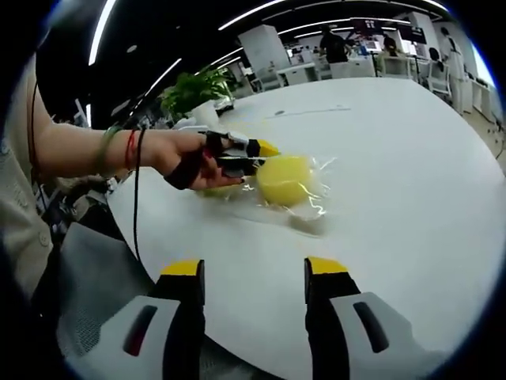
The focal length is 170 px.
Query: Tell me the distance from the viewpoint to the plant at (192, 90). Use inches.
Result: It's roughly 26.4 in from the lens.
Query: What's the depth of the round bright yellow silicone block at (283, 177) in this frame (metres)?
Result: Depth: 0.216 m.
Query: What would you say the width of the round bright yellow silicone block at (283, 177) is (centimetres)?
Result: 7.3 cm, roughly.
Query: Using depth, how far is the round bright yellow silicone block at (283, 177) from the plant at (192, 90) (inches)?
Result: 28.6 in or so.
